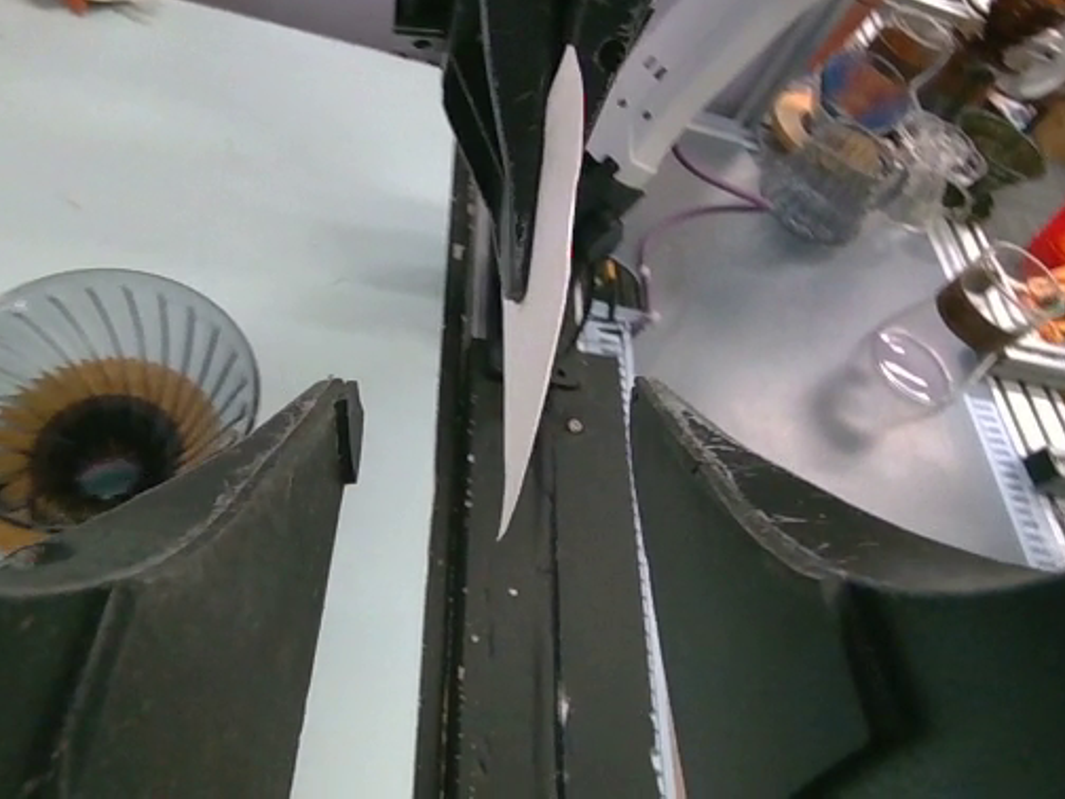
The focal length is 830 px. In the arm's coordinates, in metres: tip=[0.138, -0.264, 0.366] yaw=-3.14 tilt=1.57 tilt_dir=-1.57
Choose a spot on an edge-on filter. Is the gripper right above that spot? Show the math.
Edge-on filter: at (548, 271)
Where the gripper would land: (291, 762)
Error right in the picture ~ 0.033 m
Error up in the picture ~ 0.080 m
Picture right, in the arm's axes = (cos(yaw), sin(yaw)) = (cos(-3.14), sin(-3.14)) = (-1.000, -0.002)
Picture up, in the arm's axes = (-sin(yaw), cos(yaw)) = (0.002, -1.000)
Move = error right * picture right + error up * picture up = 0.033 * (-1.000, -0.002) + 0.080 * (0.002, -1.000) = (-0.033, -0.080) m
New position = tip + move = (0.138, -0.264) + (-0.033, -0.080) = (0.105, -0.344) m
Distance to move = sqrt((-0.033)**2 + (-0.080)**2) = 0.087 m
Lined up (within 0.02 m)? 0.087 >= 0.02, so no
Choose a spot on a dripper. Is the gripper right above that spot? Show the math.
Dripper: at (91, 398)
Where the gripper would land: (291, 762)
Error right in the picture ~ -0.113 m
Error up in the picture ~ 0.106 m
Picture right, in the arm's axes = (cos(yaw), sin(yaw)) = (cos(-3.14), sin(-3.14)) = (-1.000, -0.002)
Picture up, in the arm's axes = (-sin(yaw), cos(yaw)) = (0.002, -1.000)
Move = error right * picture right + error up * picture up = -0.113 * (-1.000, -0.002) + 0.106 * (0.002, -1.000) = (0.113, -0.106) m
New position = tip + move = (0.138, -0.264) + (0.113, -0.106) = (0.251, -0.370) m
Distance to move = sqrt(0.113**2 + (-0.106)**2) = 0.155 m
Lined up (within 0.02 m)? 0.155 >= 0.02, so no
